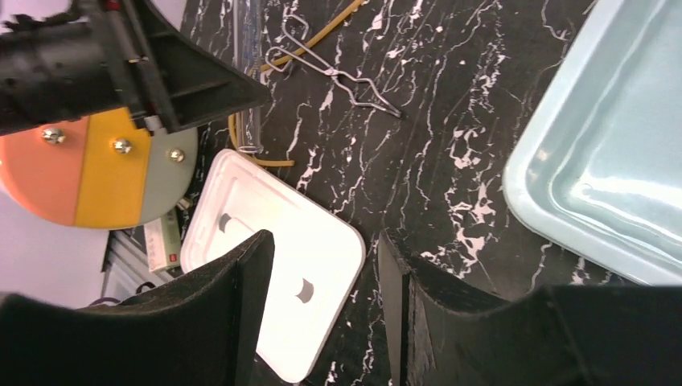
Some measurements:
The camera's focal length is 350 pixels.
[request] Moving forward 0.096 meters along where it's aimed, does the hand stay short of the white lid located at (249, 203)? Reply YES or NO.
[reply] YES
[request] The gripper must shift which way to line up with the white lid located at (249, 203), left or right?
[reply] left
